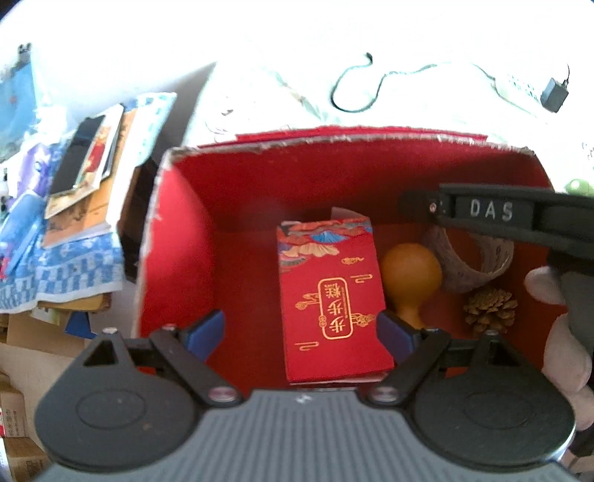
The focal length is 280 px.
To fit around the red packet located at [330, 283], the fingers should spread 9 cm.
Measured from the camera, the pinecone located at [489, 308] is 23 cm away.
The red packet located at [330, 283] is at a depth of 25 cm.
